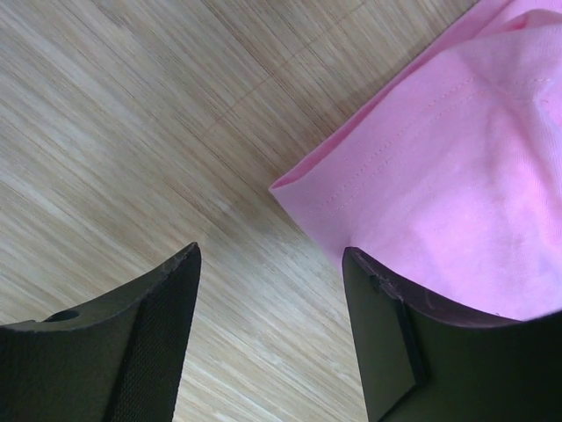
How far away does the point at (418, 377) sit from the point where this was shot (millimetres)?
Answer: Its depth is about 74 millimetres.
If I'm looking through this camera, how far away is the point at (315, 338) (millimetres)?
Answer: About 185 millimetres from the camera.
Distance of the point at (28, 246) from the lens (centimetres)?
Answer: Looks like 15.3 centimetres.
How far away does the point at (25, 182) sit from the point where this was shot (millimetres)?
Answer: Depth: 143 millimetres.
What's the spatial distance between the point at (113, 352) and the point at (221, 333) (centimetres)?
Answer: Around 11.5 centimetres, point to point.
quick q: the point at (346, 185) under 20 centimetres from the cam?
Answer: Yes
